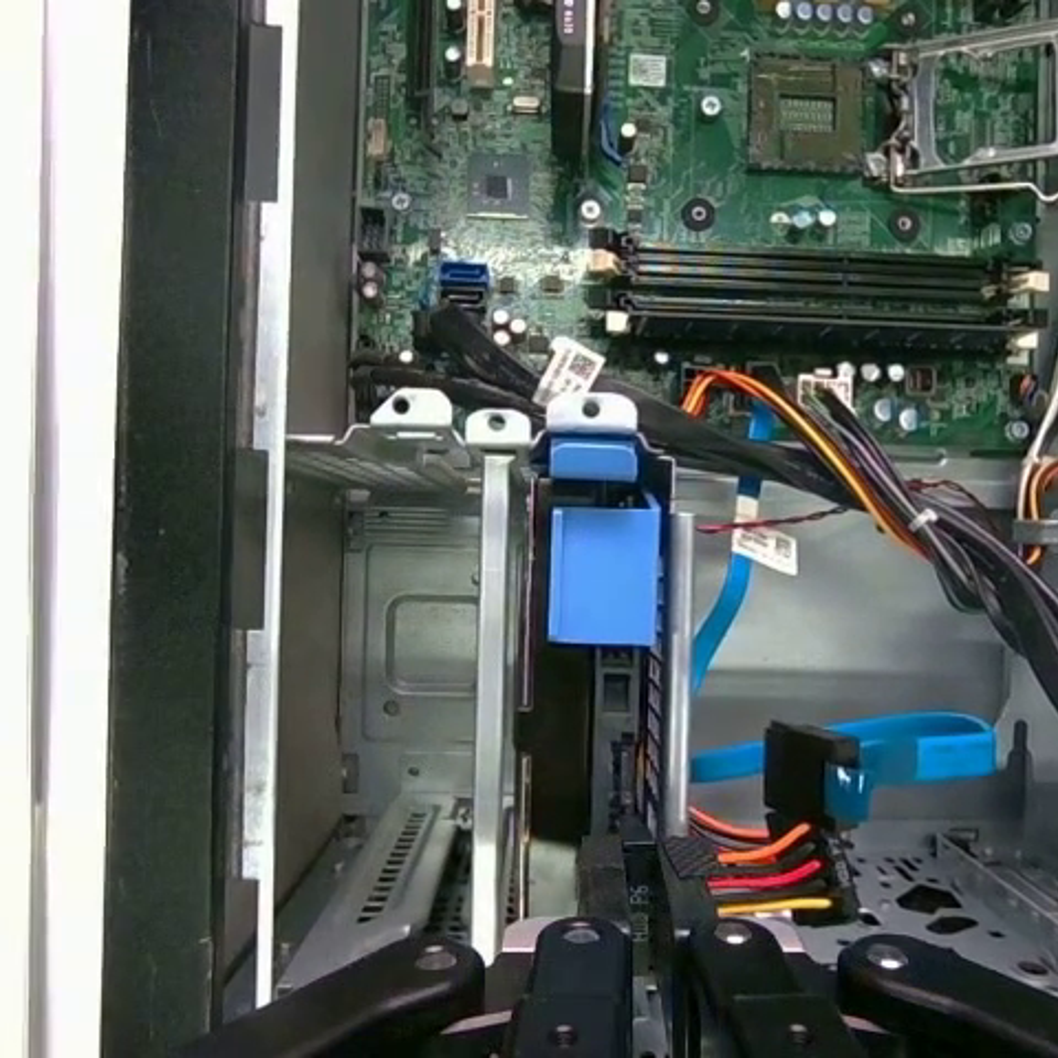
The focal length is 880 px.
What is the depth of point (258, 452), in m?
0.155
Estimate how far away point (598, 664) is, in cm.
17.4
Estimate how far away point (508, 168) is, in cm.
30.9
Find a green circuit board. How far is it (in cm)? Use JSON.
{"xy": [715, 78], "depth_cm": 31.4}
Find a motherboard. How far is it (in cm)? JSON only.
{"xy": [646, 181], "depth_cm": 31.2}
